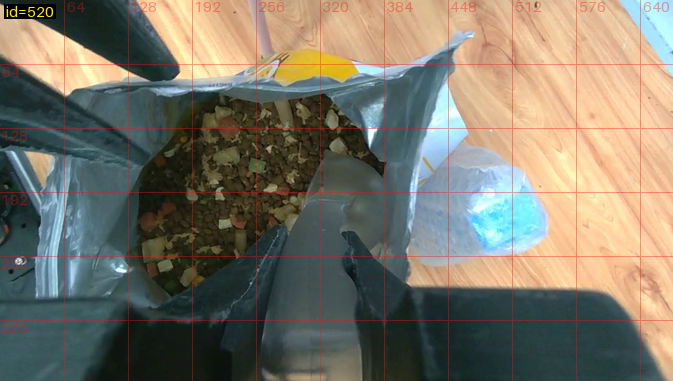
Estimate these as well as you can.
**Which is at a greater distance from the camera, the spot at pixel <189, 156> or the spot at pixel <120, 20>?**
The spot at pixel <189, 156>.

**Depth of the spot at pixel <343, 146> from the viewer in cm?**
28.7 centimetres.

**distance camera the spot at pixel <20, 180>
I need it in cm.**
43.4 centimetres.

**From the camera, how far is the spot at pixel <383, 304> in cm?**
7.1 centimetres.

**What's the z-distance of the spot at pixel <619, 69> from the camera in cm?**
41.1 centimetres.

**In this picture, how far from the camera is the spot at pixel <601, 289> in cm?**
39.8 centimetres.

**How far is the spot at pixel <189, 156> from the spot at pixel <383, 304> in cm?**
26.9 centimetres.

